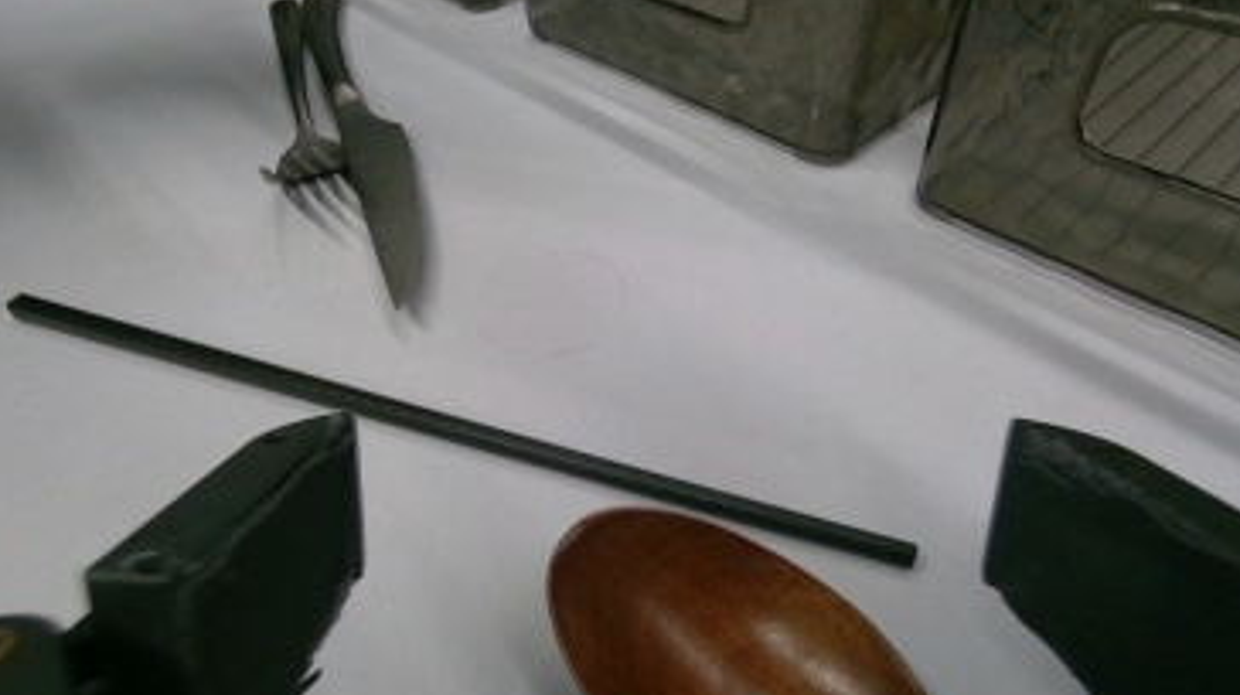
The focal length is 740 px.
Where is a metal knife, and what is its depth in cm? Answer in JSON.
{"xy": [376, 141], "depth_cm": 24.2}
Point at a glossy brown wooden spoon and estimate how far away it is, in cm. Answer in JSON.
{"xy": [751, 689], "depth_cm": 11.0}
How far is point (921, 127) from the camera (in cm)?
22.5
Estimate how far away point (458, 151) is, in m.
0.242
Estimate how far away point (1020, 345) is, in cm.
16.6
